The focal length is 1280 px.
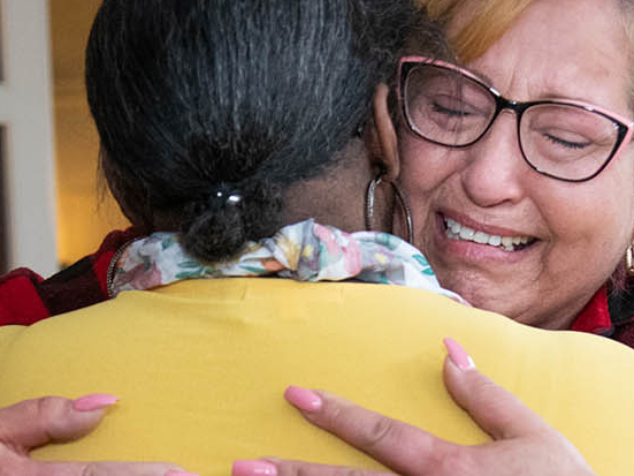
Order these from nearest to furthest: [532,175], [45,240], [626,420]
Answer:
[626,420]
[532,175]
[45,240]

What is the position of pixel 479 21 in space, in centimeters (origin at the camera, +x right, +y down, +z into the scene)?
(18, -24, 143)

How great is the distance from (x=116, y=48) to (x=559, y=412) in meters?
0.39

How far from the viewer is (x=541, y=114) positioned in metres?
1.42

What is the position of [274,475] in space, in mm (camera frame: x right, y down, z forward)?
(-27, 153, 824)

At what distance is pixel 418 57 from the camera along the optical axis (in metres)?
1.23

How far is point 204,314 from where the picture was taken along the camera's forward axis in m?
0.87

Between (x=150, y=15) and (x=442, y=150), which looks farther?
(x=442, y=150)

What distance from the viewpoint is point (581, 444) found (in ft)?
2.84

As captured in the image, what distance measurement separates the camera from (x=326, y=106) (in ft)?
2.99

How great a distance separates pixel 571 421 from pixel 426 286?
5.5 inches

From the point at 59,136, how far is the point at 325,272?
20.4 ft

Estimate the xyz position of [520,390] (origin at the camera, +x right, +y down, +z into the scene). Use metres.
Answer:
(0.14, 0.10, 0.86)

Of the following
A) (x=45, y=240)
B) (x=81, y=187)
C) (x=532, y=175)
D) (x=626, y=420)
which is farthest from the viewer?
(x=81, y=187)

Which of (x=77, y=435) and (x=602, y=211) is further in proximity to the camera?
(x=602, y=211)

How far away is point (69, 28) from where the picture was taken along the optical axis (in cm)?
660

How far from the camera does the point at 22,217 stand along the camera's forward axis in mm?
3131

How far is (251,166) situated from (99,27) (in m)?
0.15

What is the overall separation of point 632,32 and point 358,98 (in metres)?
0.65

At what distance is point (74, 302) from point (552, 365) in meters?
0.90

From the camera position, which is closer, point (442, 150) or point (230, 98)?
point (230, 98)

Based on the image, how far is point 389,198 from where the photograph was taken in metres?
1.18

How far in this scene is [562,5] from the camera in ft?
4.77
